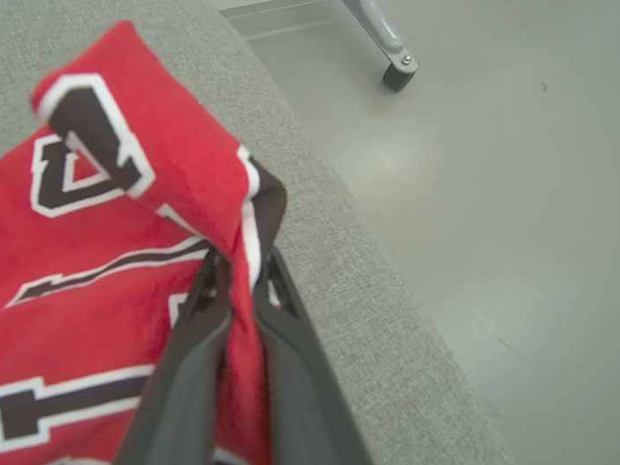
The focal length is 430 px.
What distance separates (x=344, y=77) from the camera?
0.712m

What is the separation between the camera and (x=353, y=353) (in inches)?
6.90

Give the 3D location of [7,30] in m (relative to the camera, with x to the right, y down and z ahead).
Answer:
(-0.172, -0.117, 0.214)

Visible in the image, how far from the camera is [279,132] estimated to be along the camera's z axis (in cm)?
23.0

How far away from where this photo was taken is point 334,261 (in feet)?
0.639

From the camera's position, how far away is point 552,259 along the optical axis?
25.77 inches

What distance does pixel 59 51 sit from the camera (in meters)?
0.217

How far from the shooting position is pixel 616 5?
1270mm

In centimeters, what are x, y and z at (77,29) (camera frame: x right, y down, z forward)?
(-13.8, -12.2, 23.2)

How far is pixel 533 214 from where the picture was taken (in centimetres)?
68.5

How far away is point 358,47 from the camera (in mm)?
745
